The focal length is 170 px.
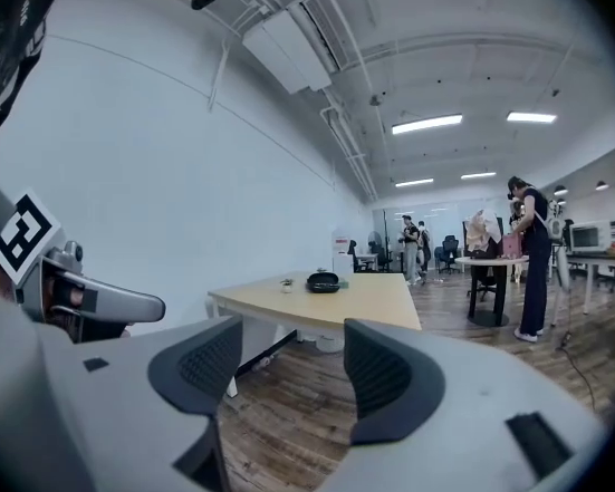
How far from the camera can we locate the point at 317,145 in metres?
2.774

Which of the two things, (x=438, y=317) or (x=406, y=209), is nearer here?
(x=438, y=317)

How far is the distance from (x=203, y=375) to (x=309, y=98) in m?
3.372

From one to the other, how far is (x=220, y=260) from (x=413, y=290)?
13.316 feet

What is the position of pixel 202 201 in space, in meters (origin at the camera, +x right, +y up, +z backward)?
(-0.672, 0.283, -0.938)

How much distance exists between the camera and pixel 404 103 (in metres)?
2.494

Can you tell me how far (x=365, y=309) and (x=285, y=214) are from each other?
1365 millimetres

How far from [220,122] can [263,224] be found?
37.19 inches

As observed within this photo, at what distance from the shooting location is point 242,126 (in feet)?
4.054

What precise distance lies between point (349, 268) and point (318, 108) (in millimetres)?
2957

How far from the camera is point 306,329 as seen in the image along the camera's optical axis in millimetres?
582

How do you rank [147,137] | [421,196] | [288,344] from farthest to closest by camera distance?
[421,196]
[288,344]
[147,137]

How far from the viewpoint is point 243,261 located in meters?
1.236

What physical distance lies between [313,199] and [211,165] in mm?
1601

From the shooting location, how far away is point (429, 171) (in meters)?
4.738

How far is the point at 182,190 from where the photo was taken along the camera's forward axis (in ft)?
2.676

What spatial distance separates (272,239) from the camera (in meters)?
1.559

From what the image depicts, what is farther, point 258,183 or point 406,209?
point 406,209

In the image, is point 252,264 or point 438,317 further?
point 438,317

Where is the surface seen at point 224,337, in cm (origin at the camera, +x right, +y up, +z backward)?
(-4.3, -4.9, -7.7)

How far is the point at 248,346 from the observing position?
1195 mm

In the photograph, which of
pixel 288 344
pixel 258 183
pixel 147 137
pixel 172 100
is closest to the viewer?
pixel 147 137

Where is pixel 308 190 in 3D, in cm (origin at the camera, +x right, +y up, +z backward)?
(2.2, 78.6, -229.2)
